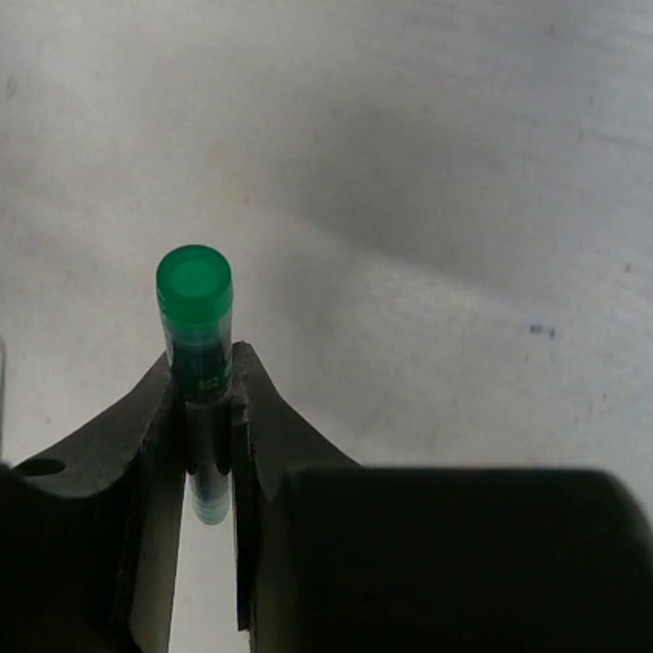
Query: What's the minimum gripper opening that fits around the green cap in millimetres?
Result: 11 millimeters
